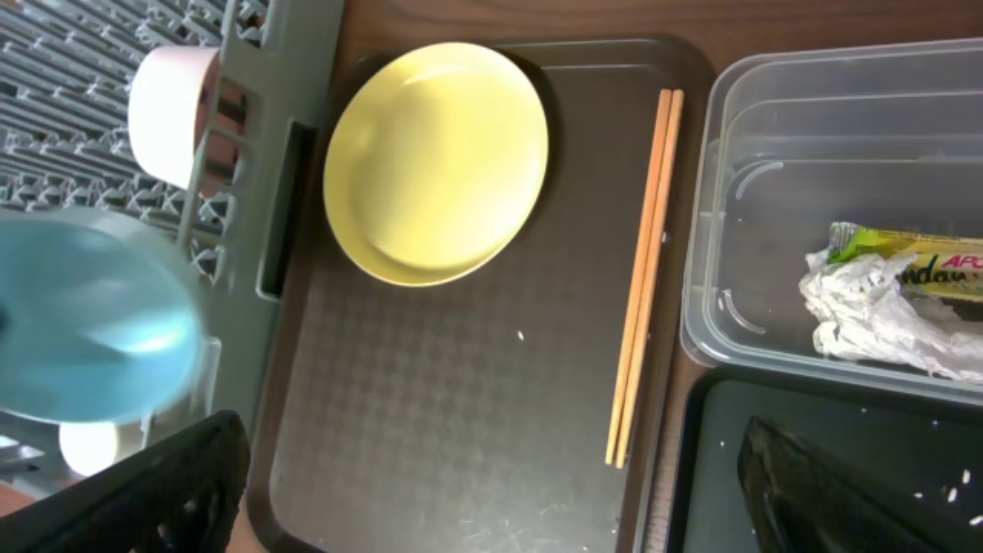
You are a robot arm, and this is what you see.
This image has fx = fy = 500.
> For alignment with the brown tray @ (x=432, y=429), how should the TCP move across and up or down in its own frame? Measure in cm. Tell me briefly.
Go 4.0 centimeters left and 17.3 centimeters down.
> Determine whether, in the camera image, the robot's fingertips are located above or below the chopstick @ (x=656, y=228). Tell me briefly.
In the camera image, the robot's fingertips are below the chopstick @ (x=656, y=228).
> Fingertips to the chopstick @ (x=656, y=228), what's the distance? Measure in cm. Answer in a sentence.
The gap between the jaw tips and the chopstick @ (x=656, y=228) is about 24.8 centimeters.
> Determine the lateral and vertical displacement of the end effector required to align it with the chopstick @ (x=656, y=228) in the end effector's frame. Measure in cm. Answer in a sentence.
It's 10.4 centimeters right and 3.1 centimeters down in the gripper's frame.
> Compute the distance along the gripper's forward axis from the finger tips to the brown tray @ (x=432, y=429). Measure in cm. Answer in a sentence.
Moving straight along its axis, the tool tip reaches the level of the brown tray @ (x=432, y=429) after 20.1 centimeters.
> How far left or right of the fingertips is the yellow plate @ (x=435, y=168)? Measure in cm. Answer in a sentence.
The lateral offset of the yellow plate from the gripper fingertips is 4.2 centimeters left.
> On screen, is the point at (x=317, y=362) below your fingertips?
No.
